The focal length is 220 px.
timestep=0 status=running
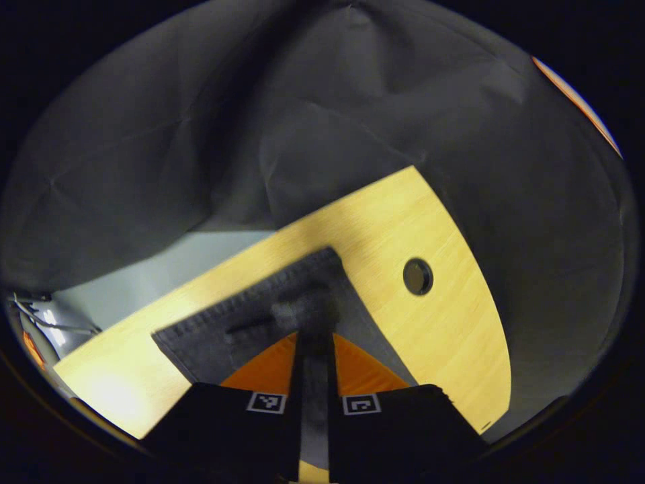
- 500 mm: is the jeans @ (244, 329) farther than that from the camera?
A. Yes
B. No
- B
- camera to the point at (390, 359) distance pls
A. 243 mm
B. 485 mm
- A
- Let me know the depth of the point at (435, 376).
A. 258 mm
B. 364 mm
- A
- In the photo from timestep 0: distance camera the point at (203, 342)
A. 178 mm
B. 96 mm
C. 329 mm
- A
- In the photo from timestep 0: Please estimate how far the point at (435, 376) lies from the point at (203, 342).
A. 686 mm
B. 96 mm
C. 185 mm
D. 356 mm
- D
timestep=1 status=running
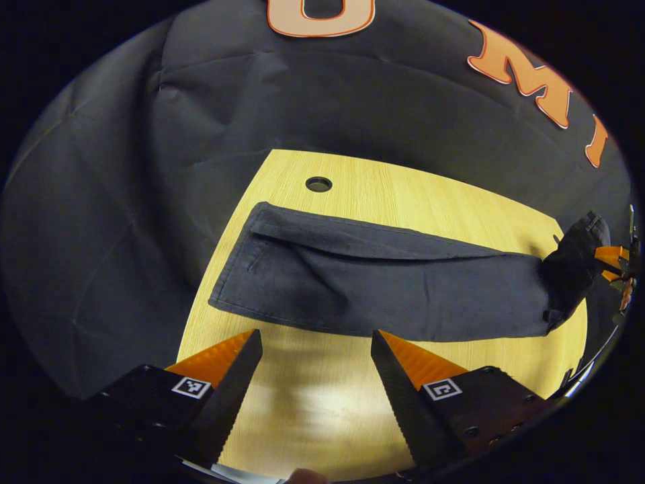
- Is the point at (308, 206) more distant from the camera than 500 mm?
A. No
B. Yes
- A
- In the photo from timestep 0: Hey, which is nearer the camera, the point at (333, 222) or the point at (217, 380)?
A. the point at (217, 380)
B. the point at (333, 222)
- A
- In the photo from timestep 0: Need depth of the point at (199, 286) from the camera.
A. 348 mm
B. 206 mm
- B
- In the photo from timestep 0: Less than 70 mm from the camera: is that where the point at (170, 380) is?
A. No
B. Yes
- A
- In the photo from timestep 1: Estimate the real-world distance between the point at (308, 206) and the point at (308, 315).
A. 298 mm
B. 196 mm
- B
